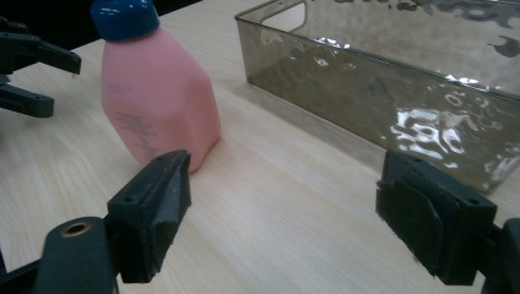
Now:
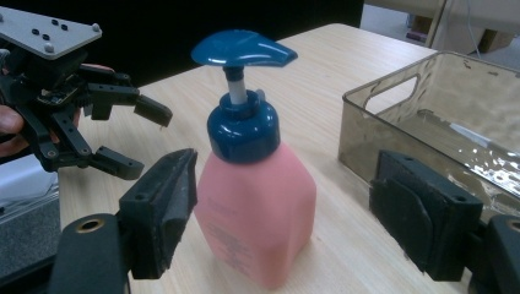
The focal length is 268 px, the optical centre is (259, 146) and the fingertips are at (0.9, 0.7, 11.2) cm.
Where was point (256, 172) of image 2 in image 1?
[141, 47]
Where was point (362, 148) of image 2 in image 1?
[268, 68]
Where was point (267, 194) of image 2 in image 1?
[155, 67]
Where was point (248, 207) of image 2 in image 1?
[140, 81]
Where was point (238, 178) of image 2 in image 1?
[127, 55]
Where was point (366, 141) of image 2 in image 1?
[270, 61]
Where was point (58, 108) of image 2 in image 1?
out of view
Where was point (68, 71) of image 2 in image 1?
out of view
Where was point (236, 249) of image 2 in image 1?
[144, 132]
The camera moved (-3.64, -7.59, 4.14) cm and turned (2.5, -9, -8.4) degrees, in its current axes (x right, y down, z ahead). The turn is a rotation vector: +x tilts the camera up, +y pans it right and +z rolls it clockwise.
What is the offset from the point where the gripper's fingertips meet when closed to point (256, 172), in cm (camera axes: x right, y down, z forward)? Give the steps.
Same point in image 1: (141, 47)
Lens distortion: small
With the camera's turn undone = (141, 47) rotated by (-2.5, 9, 8.4) degrees = (203, 52)
Shift in y = 52 - 172 = -120 px
Pixels from centre = 52 - 146 = -94 px
Depth = (focal length * move down - pixels from centre * move ahead) / shift = (268 * (-7.59) - (-94) * 4.14) / (-120) = (-2034.12 - (-389.16)) / (-120) = -1644.96 / (-120) = 13.7 cm
Right of the camera = (x - centre x) * depth / focal length = (256 - 259) * 13.7 / 268 = -0.2 cm
Down from the camera = (y - centre y) * depth / focal length = (172 - 146) * 13.7 / 268 = 1.3 cm
From the fingertips = (right, down, depth) - fingertips = (-0.2, 1.3, 13.7) - (0.9, 0.7, 11.2) = (-1.1, 0.6, 2.5) cm
Between the fingers? no
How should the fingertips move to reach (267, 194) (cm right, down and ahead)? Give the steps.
Same point in image 1: (155, 67)
Lens distortion: small
With the camera's turn undone = (155, 67) rotated by (-2.5, 9, 8.4) degrees = (213, 72)
Shift in y = 72 - 194 = -122 px
Pixels from centre = 72 - 146 = -74 px
Depth = (focal length * move down - pixels from centre * move ahead) / shift = (268 * (-7.59) - (-74) * 4.14) / (-122) = (-2034.12 - (-306.36)) / (-122) = -1727.76 / (-122) = 14.2 cm
Right of the camera = (x - centre x) * depth / focal length = (267 - 259) * 14.2 / 268 = 0.4 cm
Down from the camera = (y - centre y) * depth / focal length = (194 - 146) * 14.2 / 268 = 2.5 cm
From the fingertips = (right, down, depth) - fingertips = (0.4, 2.5, 14.2) - (0.9, 0.7, 11.2) = (-0.5, 1.8, 3.0) cm
Between the fingers? no
